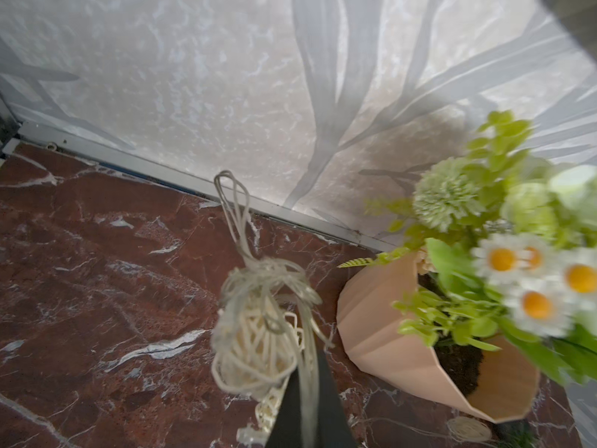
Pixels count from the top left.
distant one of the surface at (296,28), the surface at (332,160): The surface at (332,160).
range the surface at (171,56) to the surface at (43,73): 5.9 inches.
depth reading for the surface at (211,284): 13.4 inches.
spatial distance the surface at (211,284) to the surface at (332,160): 9.0 inches.
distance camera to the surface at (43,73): 10.8 inches.
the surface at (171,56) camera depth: 9.7 inches.
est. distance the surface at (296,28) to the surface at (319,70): 1.6 inches.
